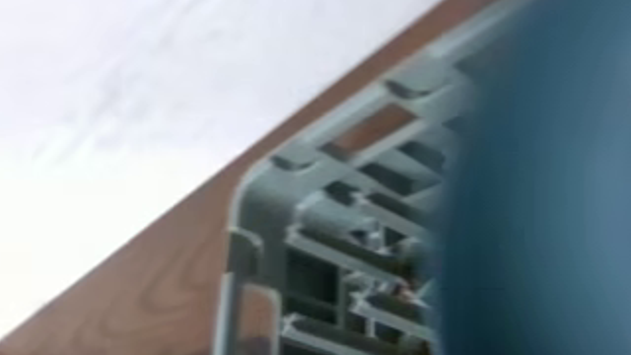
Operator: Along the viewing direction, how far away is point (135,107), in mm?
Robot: roughly 579 mm
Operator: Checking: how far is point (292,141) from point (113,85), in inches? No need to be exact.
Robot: roughly 10 in
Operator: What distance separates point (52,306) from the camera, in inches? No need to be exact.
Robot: roughly 38 in
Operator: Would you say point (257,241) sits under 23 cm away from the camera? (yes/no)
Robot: no
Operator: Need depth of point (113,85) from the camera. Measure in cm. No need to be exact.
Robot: roughly 56 cm
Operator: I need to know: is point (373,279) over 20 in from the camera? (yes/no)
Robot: no
